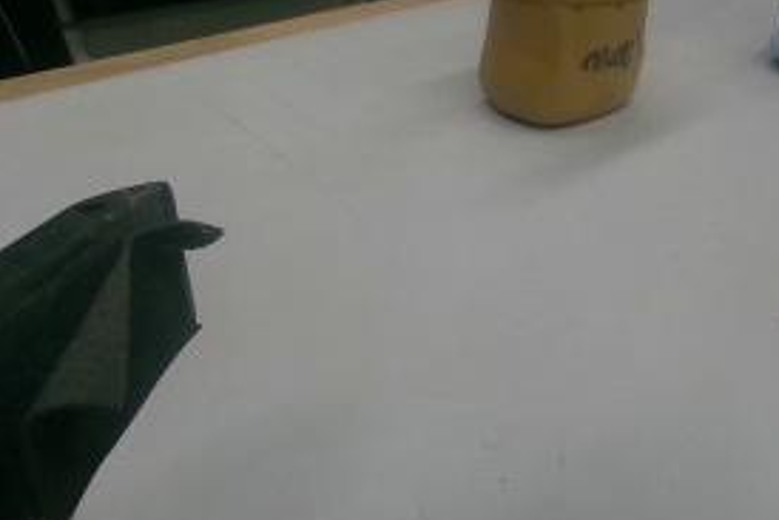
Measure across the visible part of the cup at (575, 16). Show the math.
True span: about 10.0 cm
Edge pixels: (491, 4), (643, 26)
Span in pixels = sqrt((643 - 491)^2 + (26 - 4)^2) = 154 px
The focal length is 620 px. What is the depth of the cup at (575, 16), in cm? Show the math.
Depth = focal length * true span / span in pixels = 620 * 10.0 / 154 = 40.3 cm
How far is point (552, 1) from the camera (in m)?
0.37
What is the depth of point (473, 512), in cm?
20.0
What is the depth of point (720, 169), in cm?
37.6
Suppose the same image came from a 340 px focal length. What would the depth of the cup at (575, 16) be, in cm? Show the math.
Depth = focal length * true span / span in pixels = 340 * 10.0 / 154 = 22.1 cm
